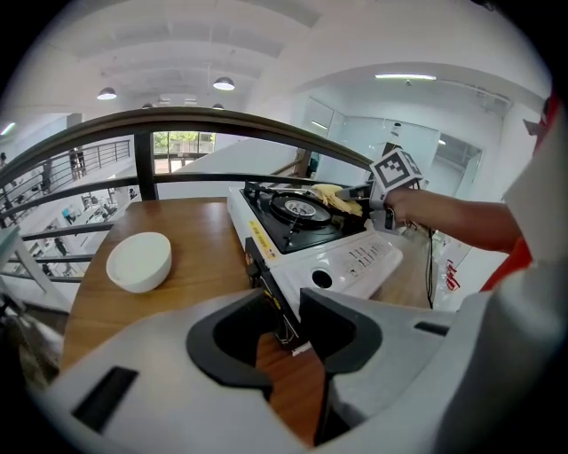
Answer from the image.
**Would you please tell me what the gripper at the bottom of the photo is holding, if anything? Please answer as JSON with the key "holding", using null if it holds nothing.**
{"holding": null}

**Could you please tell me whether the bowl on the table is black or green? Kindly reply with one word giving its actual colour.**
White

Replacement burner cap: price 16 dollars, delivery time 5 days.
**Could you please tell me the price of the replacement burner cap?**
The replacement burner cap costs 16 dollars.

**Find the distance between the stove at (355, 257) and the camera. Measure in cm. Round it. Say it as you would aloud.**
seventeen centimetres

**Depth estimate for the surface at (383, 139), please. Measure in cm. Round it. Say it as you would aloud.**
two hundred forty-seven centimetres

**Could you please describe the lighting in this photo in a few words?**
Bright, mostly even indoor lighting

